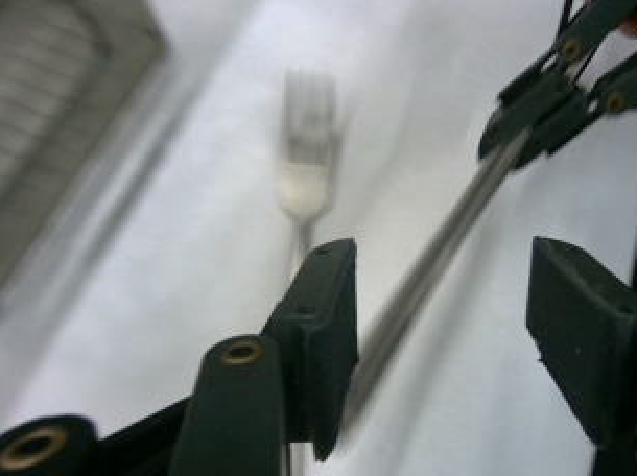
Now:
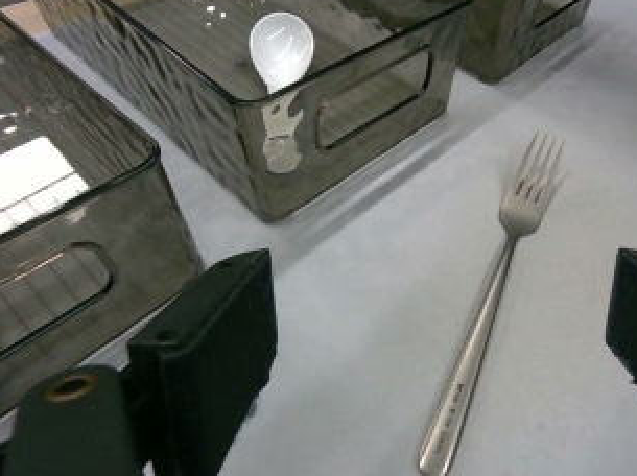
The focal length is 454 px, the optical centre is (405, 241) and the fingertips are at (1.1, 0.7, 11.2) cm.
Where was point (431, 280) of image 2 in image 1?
[219, 324]
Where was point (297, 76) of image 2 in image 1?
out of view
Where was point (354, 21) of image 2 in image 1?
out of view
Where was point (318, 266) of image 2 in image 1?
[64, 366]
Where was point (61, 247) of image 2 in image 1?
out of view
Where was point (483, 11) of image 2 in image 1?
out of view
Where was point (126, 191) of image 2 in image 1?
out of view
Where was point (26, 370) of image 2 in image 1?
out of view
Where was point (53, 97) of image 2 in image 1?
out of view
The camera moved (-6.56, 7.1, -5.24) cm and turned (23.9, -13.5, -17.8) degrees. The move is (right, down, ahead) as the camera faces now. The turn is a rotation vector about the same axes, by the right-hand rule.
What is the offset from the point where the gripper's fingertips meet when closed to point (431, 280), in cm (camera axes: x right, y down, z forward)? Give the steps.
Same point in image 1: (219, 324)
Lens distortion: small
Without the rotation = (219, 324) rotated by (-23.9, 13.5, 17.8) degrees = (269, 477)
Disparity in y = 477 − 280 = 197 px
Pixels from centre = 477 − 241 = 236 px
Depth = (focal length × move down − pixels from centre × move ahead) / disparity = (454 × 7.1 − 236 × (-5.24)) / 197 = (3223.4 − (-1236.64)) / 197 = 4460.04 / 197 = 22.6 cm
Right of the camera = (x − centre x) × depth / focal length = (431 − 405) × 22.6 / 454 = 1.3 cm
Down from the camera = (y − centre y) × depth / focal length = (280 − 241) × 22.6 / 454 = 1.9 cm
Offset = (right, down, depth) − fingertips = (1.3, 1.9, 22.6) − (1.1, 0.7, 11.2) = (0.2, 1.2, 11.4) cm
Between the fingers? no
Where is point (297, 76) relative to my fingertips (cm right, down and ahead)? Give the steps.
Same point in image 1: out of view, so can't triangulate
Depth ≈ 29.2 cm
Right of the camera = (x − centre x) × depth / focal length = (297 − 405) × 29.2 / 454 = -6.9 cm
Down from the camera = (y − centre y) × depth / focal length = (76 − 241) × 29.2 / 454 = -10.6 cm
Offset = (right, down, depth) − fingertips = (-6.9, -10.6, 29.2) − (1.1, 0.7, 11.2) = (-8.0, -11.3, 18.0) cm
Between the fingers? no
